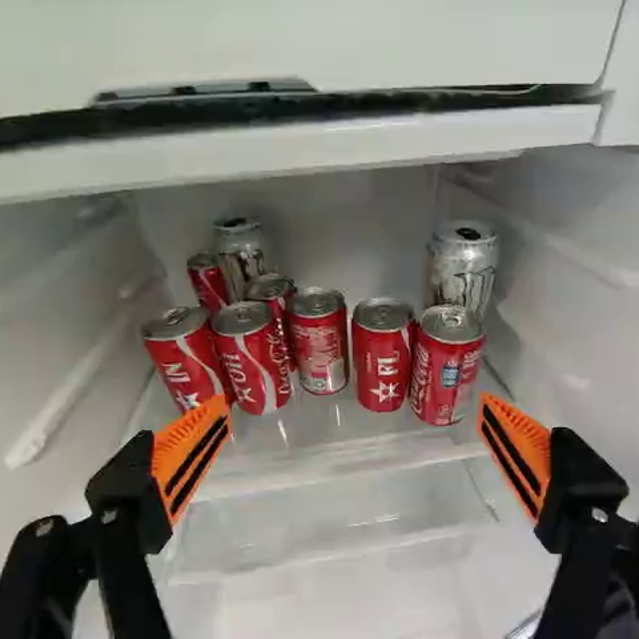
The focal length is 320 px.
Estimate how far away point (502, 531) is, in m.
0.385
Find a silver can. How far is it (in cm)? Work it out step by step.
Pixel: (463, 245)
Endpoints: (429, 260), (494, 273)
Size in the image = √((494 − 429)² + (273 − 260)²) = 66 px
Actual size ≈ 5.7 cm
Depth = focal length × actual size / size in the image = 320 × 5.7 / 66 = 27.6 cm
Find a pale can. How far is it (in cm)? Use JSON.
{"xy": [381, 326], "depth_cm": 26.4}
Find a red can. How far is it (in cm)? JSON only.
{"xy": [250, 346], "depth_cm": 27.0}
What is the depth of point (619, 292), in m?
0.195
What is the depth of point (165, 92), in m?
0.115
